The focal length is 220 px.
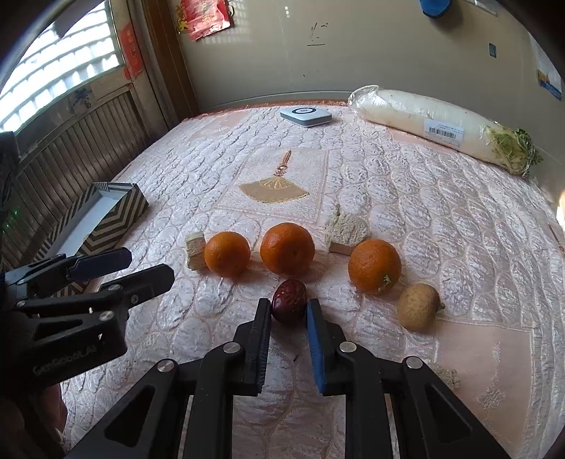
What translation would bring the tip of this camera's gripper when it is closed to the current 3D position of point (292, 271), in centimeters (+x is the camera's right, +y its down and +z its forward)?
(0.4, -2.4, 0.4)

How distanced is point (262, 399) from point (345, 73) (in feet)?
2.361

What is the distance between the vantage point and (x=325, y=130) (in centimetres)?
29.1

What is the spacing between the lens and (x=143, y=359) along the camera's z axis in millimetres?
119

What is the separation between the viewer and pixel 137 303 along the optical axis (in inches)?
3.87

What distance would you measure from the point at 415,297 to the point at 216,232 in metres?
0.161

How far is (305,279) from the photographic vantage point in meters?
0.142

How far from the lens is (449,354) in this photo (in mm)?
91

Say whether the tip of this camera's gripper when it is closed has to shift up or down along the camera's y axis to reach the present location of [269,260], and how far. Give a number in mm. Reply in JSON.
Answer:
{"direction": "up", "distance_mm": 31}

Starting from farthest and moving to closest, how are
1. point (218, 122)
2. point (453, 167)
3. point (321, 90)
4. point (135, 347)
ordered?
point (321, 90) → point (218, 122) → point (453, 167) → point (135, 347)

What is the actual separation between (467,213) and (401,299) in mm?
135

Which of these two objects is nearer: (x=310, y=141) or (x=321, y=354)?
(x=321, y=354)

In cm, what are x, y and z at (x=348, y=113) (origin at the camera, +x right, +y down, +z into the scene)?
(12.0, -25.7, 33.4)

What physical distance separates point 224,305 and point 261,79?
708 mm

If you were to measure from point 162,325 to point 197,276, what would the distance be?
4.7cm

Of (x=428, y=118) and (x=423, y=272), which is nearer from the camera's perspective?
(x=423, y=272)

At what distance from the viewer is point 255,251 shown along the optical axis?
0.164 m

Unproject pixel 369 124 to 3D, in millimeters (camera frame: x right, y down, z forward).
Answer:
(139, -205, 290)

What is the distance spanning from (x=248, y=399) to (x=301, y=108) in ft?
1.354

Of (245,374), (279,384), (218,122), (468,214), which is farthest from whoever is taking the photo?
(218,122)

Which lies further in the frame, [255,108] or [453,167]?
[255,108]

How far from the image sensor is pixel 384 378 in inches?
2.49

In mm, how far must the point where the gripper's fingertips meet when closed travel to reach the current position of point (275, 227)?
52

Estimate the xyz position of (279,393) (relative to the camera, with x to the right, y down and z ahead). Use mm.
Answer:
(-2, 77, 99)

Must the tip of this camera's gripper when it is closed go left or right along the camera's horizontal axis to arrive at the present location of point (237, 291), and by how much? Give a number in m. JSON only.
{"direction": "left", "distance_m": 0.033}

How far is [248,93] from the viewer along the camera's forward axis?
583mm

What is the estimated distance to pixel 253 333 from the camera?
0.289 feet
